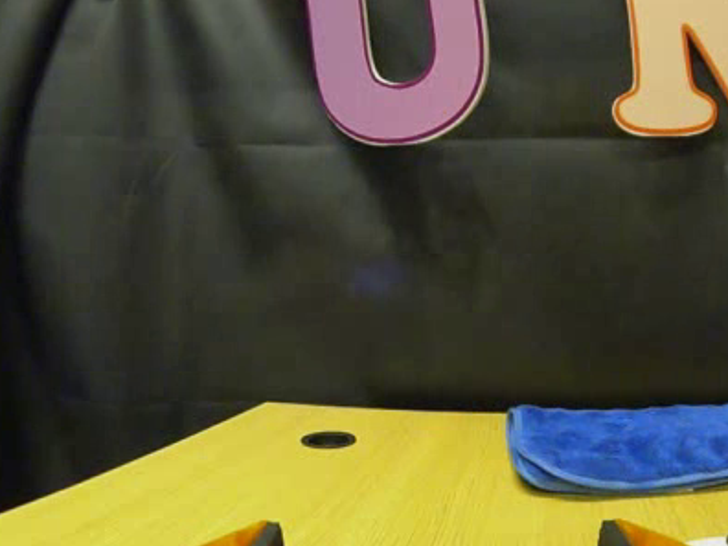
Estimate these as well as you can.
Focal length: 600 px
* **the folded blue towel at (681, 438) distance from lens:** 39.5 centimeters
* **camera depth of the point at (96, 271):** 61.6 centimeters
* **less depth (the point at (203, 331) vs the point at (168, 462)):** the point at (168, 462)
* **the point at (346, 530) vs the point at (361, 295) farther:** the point at (361, 295)
